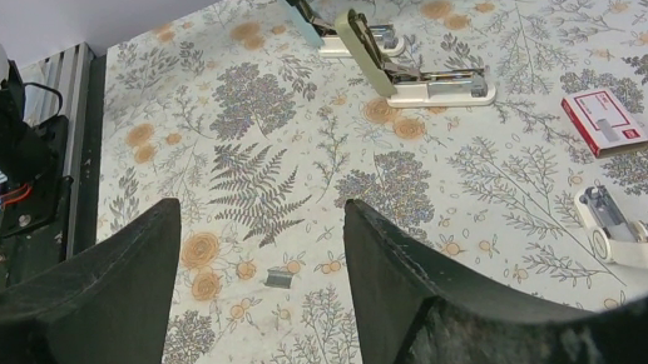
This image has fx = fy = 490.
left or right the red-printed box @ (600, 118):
Right
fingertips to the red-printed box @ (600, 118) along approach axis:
20.6 centimeters
